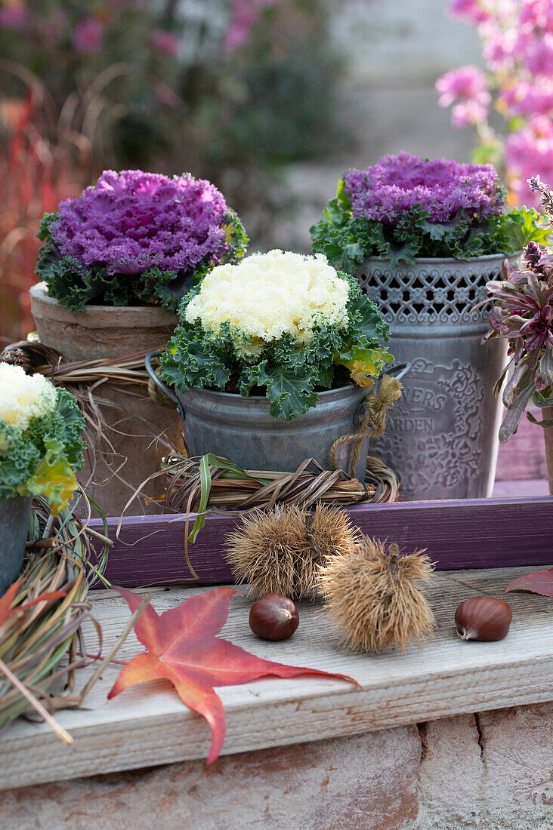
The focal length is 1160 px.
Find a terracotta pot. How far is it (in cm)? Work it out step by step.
Pixel: (126, 401)
Endpoints: (93, 306), (148, 512)
Span in the image = sqrt((148 - 93)**2 + (512 - 306)**2) = 213 px
True span ~ 16.3 cm
Depth = focal length * true span / span in the image = 1160 * 16.3 / 213 = 88.8 cm
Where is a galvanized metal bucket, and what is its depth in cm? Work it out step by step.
Pixel: (267, 432)
Endpoints: (183, 420), (368, 440)
Span in the image = sqrt((368 - 183)**2 + (440 - 420)**2) = 186 px
True span ~ 12.4 cm
Depth = focal length * true span / span in the image = 1160 * 12.4 / 186 = 77.3 cm
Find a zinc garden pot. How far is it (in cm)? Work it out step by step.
Pixel: (440, 375)
Endpoints: (432, 259), (449, 498)
Span in the image = sqrt((449 - 432)**2 + (498 - 259)**2) = 240 px
True span ~ 18.0 cm
Depth = focal length * true span / span in the image = 1160 * 18.0 / 240 = 87.0 cm
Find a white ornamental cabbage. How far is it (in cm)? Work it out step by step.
Pixel: (272, 296)
Endpoints: (189, 303), (348, 291)
Span in the image = sqrt((348 - 189)**2 + (303 - 291)**2) = 159 px
True span ~ 10.6 cm
Depth = focal length * true span / span in the image = 1160 * 10.6 / 159 = 77.3 cm
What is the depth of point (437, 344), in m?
0.86
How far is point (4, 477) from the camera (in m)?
0.65
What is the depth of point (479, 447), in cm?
89.2
